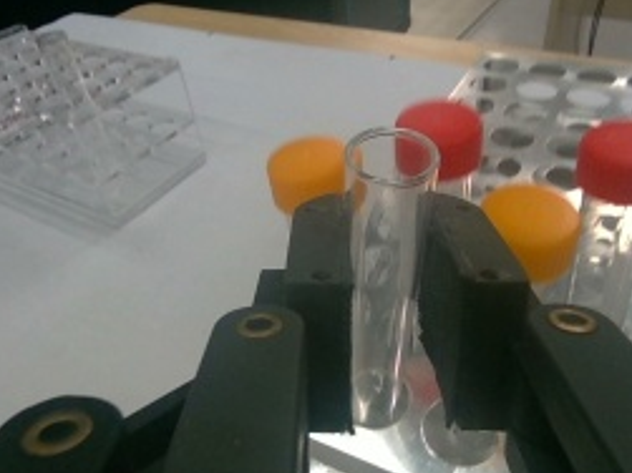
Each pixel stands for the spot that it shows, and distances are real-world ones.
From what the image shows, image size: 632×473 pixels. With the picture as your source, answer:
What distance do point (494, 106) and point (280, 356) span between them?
219mm

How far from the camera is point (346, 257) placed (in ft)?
0.280

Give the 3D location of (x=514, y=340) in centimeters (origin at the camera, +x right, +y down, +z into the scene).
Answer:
(2.9, 1.5, 7.7)

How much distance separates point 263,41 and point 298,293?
502 millimetres

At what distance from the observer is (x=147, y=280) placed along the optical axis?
29.6 cm

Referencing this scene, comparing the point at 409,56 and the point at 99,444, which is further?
the point at 409,56

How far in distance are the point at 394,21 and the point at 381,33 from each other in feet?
5.106

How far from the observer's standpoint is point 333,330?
7.9 cm

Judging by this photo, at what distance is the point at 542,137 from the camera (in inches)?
9.08

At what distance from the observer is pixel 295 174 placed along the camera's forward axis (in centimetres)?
13.1

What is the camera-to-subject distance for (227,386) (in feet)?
0.204

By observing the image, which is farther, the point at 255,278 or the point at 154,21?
the point at 154,21

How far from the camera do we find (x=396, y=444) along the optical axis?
5.29 inches

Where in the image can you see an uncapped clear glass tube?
(389, 247)

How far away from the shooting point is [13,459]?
55mm

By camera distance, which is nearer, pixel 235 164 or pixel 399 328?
pixel 399 328

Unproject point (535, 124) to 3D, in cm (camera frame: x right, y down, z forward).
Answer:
(9.7, -5.0, 23.8)

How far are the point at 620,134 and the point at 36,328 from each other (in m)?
0.270
